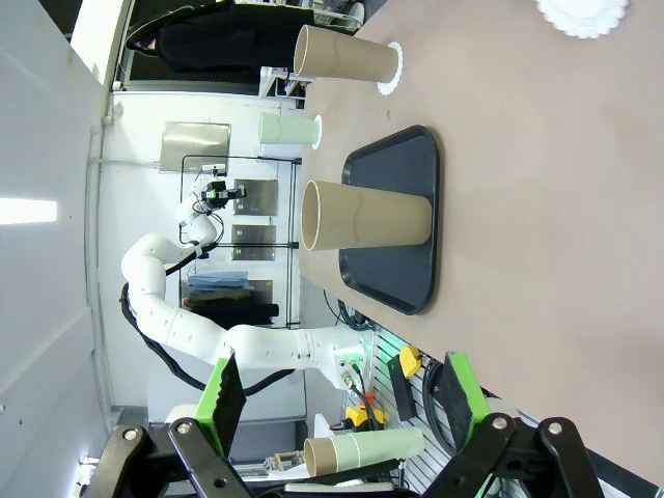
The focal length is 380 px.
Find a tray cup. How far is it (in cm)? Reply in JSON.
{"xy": [363, 218], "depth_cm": 43.9}
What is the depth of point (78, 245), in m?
3.38
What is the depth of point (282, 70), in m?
2.98
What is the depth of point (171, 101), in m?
4.02
